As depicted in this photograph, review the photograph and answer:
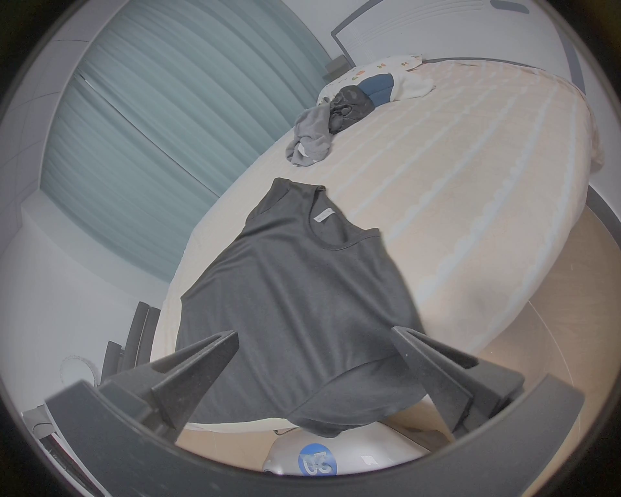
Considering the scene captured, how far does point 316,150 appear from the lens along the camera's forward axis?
40.7cm

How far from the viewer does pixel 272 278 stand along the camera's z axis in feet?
0.93

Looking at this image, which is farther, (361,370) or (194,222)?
(194,222)

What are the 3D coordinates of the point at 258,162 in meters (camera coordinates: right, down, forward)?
(-0.363, -0.599, 1.062)

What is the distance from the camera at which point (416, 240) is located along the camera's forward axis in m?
0.17

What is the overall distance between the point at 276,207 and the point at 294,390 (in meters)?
0.37

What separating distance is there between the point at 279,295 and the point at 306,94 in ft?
5.77

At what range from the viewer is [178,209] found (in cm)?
149.7

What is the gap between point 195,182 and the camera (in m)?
1.39

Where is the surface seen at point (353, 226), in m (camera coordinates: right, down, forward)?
(0.063, -0.034, 0.241)

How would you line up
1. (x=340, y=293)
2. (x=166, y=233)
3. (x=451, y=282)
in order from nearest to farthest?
(x=451, y=282) → (x=340, y=293) → (x=166, y=233)

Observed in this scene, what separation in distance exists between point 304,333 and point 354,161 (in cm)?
33.8

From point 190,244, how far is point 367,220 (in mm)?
1335

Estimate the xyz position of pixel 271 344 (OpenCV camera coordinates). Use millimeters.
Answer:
(-54, 133, 212)

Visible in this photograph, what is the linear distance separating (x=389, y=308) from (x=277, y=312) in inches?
6.22

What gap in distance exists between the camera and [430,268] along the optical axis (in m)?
0.15

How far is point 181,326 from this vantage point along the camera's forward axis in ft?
1.47

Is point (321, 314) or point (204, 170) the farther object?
point (204, 170)

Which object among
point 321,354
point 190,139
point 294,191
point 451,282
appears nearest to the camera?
point 451,282

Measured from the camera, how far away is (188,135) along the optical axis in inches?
43.73

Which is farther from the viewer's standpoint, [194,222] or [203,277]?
[194,222]

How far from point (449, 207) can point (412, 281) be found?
102 mm

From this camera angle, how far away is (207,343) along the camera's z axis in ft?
0.22
